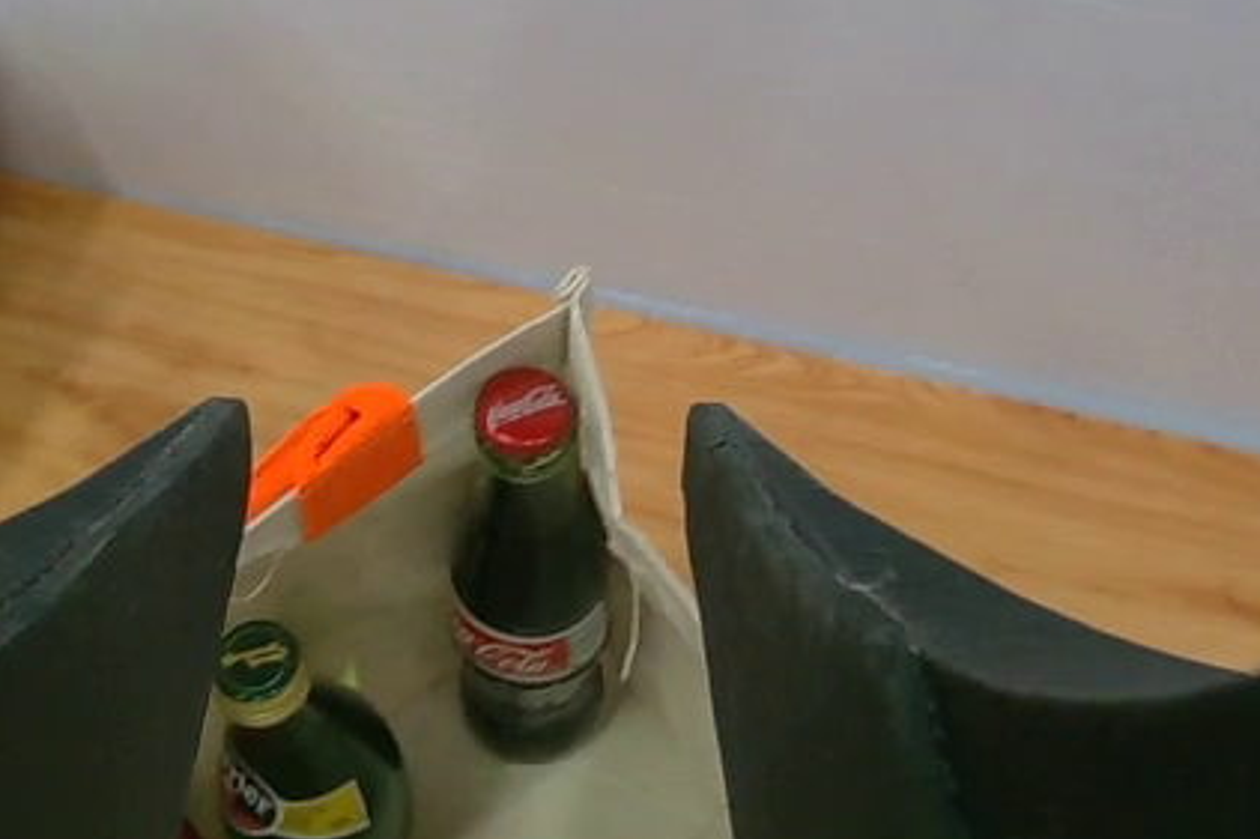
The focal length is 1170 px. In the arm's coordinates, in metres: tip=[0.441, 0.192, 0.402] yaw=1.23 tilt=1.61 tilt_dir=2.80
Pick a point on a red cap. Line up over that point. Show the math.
Red cap: at (526, 416)
Going straight down, the gripper lands: below the picture
Offset right in the picture ≈ 0.007 m
Offset up in the picture ≈ 0.108 m
Picture right, in the arm's axes = (cos(yaw), sin(yaw)) = (cos(1.23), sin(1.23)) = (0.334, 0.942)
Picture up, in the arm's axes = (-sin(yaw), cos(yaw)) = (-0.942, 0.334)
Move = offset right × picture right + offset up × picture up = 0.007 × (0.334, 0.942) + 0.108 × (-0.942, 0.334) = (-0.099, 0.043) m
Target = tip + move = (0.441, 0.192) + (-0.099, 0.043) = (0.342, 0.235) m
Distance to move = √((-0.099)² + 0.043²) = 0.108 m
Lined up already (within 0.02 m)? 0.108 ≥ 0.02, so no
